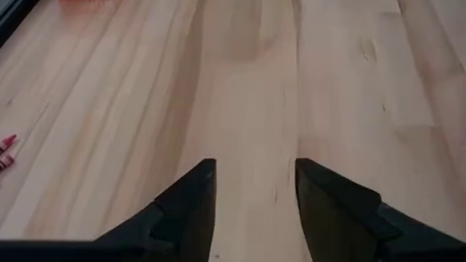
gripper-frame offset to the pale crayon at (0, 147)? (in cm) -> Move the gripper 24.5 cm to the left, 8.5 cm down and 20.4 cm forward.
